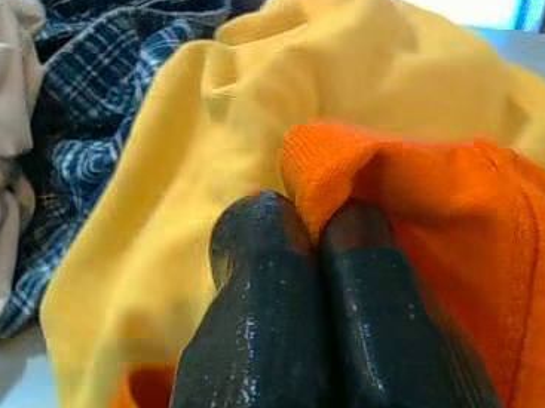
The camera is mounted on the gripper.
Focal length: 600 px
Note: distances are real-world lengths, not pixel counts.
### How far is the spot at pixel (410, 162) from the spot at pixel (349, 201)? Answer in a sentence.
distance from the spot at pixel (410, 162) to the spot at pixel (349, 201) is roughly 11 millimeters

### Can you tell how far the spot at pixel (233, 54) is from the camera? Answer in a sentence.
From the lens, the spot at pixel (233, 54) is about 196 millimeters away.

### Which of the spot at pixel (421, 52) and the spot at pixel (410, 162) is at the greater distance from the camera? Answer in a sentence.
Ranking the spot at pixel (421, 52) and the spot at pixel (410, 162) by depth, the farther comes out as the spot at pixel (421, 52).

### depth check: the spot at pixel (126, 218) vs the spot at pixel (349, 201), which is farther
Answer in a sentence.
Of the two, the spot at pixel (126, 218) and the spot at pixel (349, 201), the farther is the spot at pixel (126, 218).

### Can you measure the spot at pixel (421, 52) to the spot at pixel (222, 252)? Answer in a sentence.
From the spot at pixel (421, 52) to the spot at pixel (222, 252) it is 162 millimeters.

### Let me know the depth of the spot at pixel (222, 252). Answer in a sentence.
Along the camera's viewing axis, the spot at pixel (222, 252) is 82 millimeters out.

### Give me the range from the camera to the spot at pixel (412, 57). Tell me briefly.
The depth of the spot at pixel (412, 57) is 215 millimeters.

